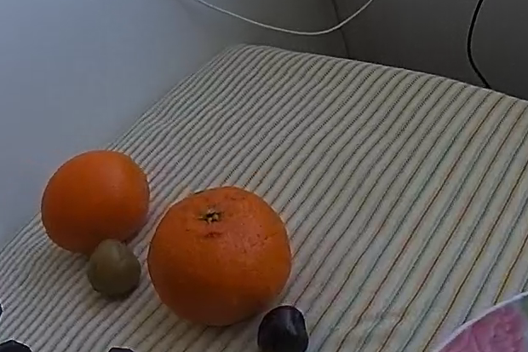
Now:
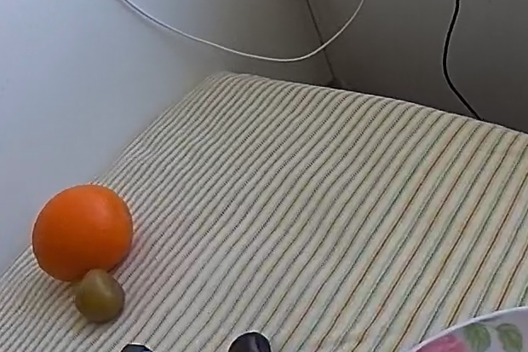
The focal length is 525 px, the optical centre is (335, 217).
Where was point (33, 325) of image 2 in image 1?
[40, 298]
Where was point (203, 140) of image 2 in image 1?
[223, 110]
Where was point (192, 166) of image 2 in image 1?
[212, 136]
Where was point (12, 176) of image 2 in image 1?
[20, 143]
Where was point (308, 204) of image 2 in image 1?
[340, 175]
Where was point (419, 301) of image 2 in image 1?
[464, 275]
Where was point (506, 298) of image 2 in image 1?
out of view
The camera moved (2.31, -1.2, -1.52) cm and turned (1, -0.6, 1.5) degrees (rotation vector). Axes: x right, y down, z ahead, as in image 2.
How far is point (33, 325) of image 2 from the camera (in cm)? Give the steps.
Same point in image 1: (40, 298)
Lens distortion: too large to triangulate
Estimated depth ≈ 32.7 cm
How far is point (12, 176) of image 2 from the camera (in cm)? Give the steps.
Same point in image 1: (20, 143)
Lens distortion: too large to triangulate
Estimated depth ≈ 38.0 cm
